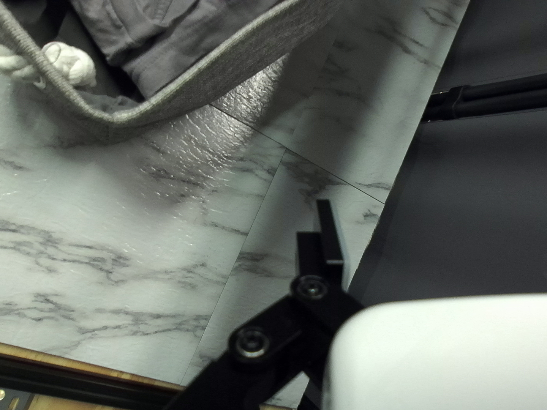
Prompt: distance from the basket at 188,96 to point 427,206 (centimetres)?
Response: approximately 31.8 centimetres

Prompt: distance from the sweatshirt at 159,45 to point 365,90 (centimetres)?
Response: approximately 25.7 centimetres

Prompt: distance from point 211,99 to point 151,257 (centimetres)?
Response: approximately 16.4 centimetres

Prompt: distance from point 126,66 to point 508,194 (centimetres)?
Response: approximately 37.7 centimetres

